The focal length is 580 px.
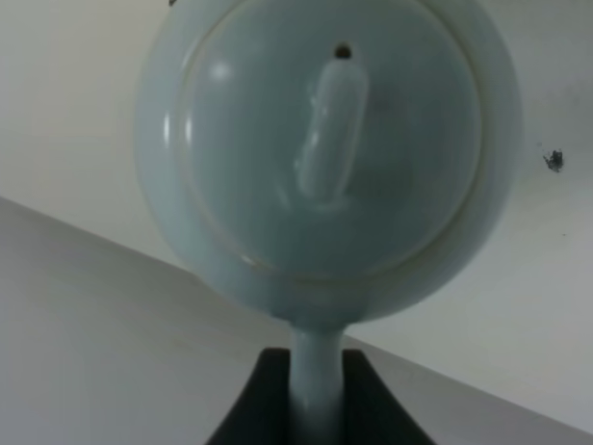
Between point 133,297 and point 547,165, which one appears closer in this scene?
point 547,165

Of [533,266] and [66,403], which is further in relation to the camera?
[66,403]

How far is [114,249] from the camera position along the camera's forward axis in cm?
45.2

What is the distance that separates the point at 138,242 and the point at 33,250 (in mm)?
93

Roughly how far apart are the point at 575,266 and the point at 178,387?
27.7 centimetres

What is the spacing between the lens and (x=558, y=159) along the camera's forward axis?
24.1 cm

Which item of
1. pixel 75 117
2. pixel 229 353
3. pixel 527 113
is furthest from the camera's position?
pixel 229 353

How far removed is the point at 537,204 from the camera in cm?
26.4

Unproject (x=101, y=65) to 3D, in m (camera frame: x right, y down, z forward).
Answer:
(-0.098, -0.079, 0.296)

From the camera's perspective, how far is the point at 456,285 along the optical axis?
0.330 meters

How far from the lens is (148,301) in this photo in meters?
0.450

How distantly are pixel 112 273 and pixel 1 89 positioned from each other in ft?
0.541

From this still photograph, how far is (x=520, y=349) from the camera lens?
1.158 ft

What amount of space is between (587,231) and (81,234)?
348 mm

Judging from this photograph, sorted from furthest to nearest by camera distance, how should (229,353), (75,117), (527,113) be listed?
(229,353), (75,117), (527,113)

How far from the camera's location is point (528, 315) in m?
0.327

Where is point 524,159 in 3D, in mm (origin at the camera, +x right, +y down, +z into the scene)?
(95, -26, 247)

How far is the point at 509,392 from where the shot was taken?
0.394 m

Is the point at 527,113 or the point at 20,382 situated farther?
the point at 20,382

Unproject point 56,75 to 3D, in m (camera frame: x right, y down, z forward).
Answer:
(-0.128, -0.078, 0.315)

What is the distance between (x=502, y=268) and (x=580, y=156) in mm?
85

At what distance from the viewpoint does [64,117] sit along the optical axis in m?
0.342

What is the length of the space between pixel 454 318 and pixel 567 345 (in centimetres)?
6.2
